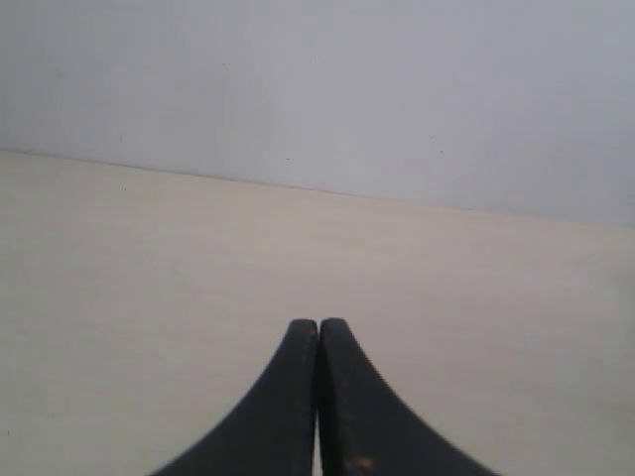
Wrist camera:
**Please report the distance between the lens and the table at (x=149, y=258). Report lengths in centimeters. Use a full sentence.**
In camera coordinates, the table at (x=149, y=258) has a depth of 50.8 cm.

**Please report the distance between the lens and the point at (x=18, y=237). Report lengths in centimeters. Use a full sentence.**
In camera coordinates, the point at (x=18, y=237) has a depth of 52.2 cm.

**Please report the distance between the lens and the point at (x=549, y=419). Report lengths in centimeters. Use a full sentence.**
In camera coordinates, the point at (x=549, y=419) has a depth of 36.8 cm.

**Please report the distance between the lens and the point at (x=367, y=422). Report lengths in centimeters. Use a full sentence.**
In camera coordinates, the point at (x=367, y=422) has a depth of 7.4 cm.

**Please report the distance between the lens and the point at (x=547, y=163). Report lengths in centimeters. Use a full sentence.**
In camera coordinates, the point at (x=547, y=163) has a depth of 64.2 cm.

**Please report the distance between the lens and the point at (x=585, y=422). Report lengths in centimeters. Use a full sentence.**
In camera coordinates, the point at (x=585, y=422) has a depth of 36.9 cm.

**I want to know how far the point at (x=624, y=145) is from the camera. Report lengths in centimeters. Use a full sentence.**
From the look of it, the point at (x=624, y=145) is 61.9 cm from the camera.

